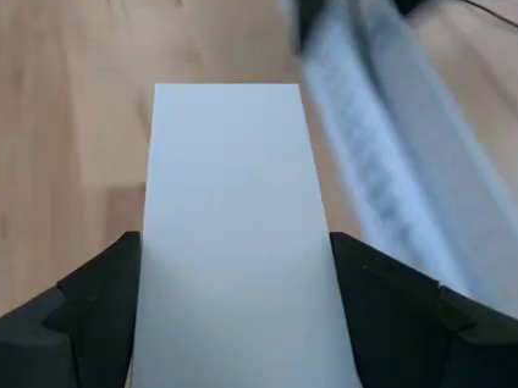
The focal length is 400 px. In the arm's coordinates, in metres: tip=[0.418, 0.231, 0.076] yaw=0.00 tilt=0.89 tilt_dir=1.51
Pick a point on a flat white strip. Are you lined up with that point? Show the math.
Flat white strip: pixel (229, 211)
Spot straight below the gripper: (241, 254)
Gap right in the image ≈ -0.005 m
Gap up in the image ≈ 0.008 m
Image right, in the arm's axes = (cos(yaw), sin(yaw)) = (cos(0.00), sin(0.00)) = (1.000, 0.000)
Image up, in the arm's axes = (-sin(yaw), cos(yaw)) = (0.000, 1.000)
Move = gap right · image right + gap up · image up = -0.005 · (1.000, 0.000) + 0.008 · (0.000, 1.000) = (-0.005, 0.008) m
Target = tip + move = (0.418, 0.231) + (-0.005, 0.008) = (0.413, 0.239) m
Length of the move = √((-0.005)² + 0.008²) = 0.009 m
Lined up (within 0.02 m)? 0.009 < 0.02, so yes
